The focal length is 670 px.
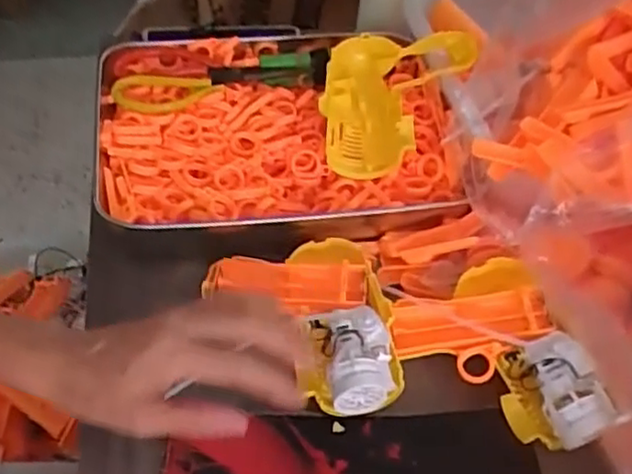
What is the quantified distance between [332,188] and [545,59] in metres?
0.213

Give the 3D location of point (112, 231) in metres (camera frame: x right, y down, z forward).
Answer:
(-0.154, -0.004, 0.505)

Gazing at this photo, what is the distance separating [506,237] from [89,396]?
28.8cm

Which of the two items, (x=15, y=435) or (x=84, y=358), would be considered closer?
(x=84, y=358)

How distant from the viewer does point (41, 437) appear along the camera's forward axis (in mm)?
679

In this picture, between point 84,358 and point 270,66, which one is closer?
point 84,358

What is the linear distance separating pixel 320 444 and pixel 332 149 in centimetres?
23.6

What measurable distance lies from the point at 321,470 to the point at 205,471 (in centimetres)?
7.1

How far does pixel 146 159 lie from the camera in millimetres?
532

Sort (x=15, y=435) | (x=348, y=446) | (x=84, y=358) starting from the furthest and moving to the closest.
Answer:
(x=15, y=435) > (x=348, y=446) > (x=84, y=358)

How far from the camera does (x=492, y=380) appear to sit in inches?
17.77

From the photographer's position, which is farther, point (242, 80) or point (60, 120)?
point (60, 120)

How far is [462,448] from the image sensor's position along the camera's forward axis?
0.431 meters

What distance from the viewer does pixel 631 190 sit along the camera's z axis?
0.463m

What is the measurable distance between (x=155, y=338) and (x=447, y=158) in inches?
11.13

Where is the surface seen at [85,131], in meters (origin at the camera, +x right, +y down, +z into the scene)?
(-0.558, -0.255, 1.611)

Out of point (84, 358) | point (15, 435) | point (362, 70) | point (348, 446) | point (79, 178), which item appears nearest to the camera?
point (84, 358)

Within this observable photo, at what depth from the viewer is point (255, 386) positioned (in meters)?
0.369

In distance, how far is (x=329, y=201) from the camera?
52.8cm

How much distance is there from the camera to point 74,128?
164.1cm

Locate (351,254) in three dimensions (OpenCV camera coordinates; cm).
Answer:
(2.6, 1.3, 49.3)

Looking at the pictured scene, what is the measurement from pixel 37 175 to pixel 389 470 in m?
1.523

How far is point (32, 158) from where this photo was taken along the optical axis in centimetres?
173.2
